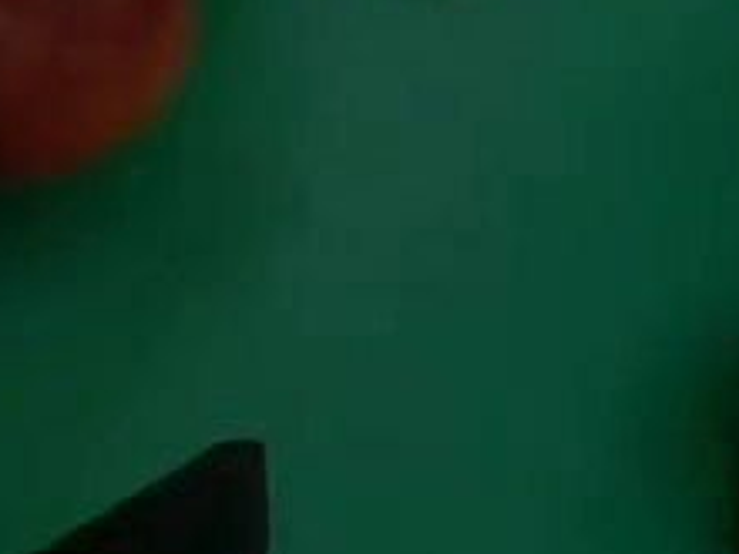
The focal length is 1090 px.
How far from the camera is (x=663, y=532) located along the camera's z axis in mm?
277

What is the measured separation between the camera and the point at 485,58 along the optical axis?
29.5 centimetres

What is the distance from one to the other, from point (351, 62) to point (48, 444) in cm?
11.9

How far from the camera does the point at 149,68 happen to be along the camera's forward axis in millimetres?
192

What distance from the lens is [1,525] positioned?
0.22 m

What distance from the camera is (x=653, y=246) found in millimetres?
301

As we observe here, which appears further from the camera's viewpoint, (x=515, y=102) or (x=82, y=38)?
(x=515, y=102)

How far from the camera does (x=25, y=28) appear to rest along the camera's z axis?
172 mm

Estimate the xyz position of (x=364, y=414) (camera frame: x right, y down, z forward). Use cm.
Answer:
(-0.1, 3.2, 25.5)

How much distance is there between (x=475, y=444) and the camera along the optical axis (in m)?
0.26

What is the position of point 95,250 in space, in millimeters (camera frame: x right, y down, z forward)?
(-59, -6, 242)

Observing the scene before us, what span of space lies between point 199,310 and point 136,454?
1.38 inches

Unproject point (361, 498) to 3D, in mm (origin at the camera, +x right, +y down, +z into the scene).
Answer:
(-2, 51, 249)

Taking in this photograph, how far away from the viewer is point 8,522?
22.0cm

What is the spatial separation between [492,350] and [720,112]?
114 mm

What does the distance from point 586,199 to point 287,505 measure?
118 mm

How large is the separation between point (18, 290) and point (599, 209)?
152 millimetres

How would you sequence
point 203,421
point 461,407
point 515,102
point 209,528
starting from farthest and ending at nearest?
1. point 515,102
2. point 461,407
3. point 203,421
4. point 209,528

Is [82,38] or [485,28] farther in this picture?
[485,28]

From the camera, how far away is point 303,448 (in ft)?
0.81

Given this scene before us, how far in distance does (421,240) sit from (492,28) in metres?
0.07

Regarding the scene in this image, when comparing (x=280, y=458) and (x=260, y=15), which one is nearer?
(x=280, y=458)

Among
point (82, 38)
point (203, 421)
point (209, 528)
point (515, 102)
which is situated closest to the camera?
point (209, 528)
